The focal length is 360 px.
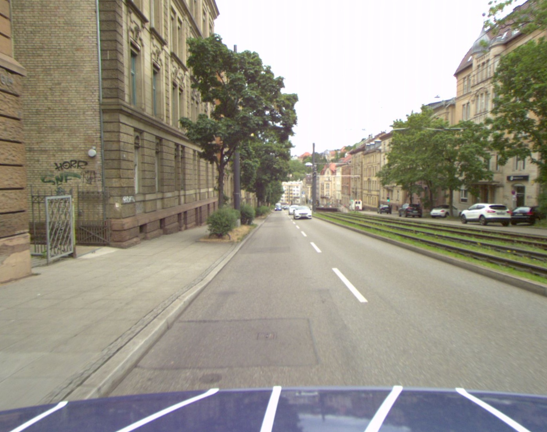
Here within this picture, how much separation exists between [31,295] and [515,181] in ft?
132

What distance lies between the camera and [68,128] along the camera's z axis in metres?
11.7

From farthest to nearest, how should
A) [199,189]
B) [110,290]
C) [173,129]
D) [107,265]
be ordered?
[199,189]
[173,129]
[107,265]
[110,290]

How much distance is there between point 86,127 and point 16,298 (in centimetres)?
714

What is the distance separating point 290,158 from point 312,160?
44.0ft

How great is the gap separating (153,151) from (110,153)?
130 inches

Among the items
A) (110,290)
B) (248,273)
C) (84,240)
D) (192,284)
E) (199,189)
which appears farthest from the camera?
(199,189)

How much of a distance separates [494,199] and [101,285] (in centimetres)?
4167

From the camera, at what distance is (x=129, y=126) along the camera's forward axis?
12365 mm

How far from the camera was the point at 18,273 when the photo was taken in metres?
7.05

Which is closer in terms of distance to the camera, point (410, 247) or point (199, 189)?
point (410, 247)

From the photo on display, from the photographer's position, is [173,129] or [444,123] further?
[444,123]

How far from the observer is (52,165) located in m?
11.9

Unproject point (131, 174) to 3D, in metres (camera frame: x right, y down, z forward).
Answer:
(-5.04, -1.48, 12.69)

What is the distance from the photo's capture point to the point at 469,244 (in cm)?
1242

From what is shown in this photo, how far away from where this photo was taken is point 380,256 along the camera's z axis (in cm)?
1103

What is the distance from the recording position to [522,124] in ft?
71.8

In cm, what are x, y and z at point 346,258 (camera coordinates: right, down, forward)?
(226, 129, 1097)

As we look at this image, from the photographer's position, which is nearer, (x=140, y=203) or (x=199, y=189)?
(x=140, y=203)

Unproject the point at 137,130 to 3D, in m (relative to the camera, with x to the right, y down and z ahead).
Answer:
(-5.01, -3.15, 13.16)

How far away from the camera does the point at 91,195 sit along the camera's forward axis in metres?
11.9

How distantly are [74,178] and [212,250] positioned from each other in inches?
202

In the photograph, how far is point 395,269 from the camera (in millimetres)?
8849
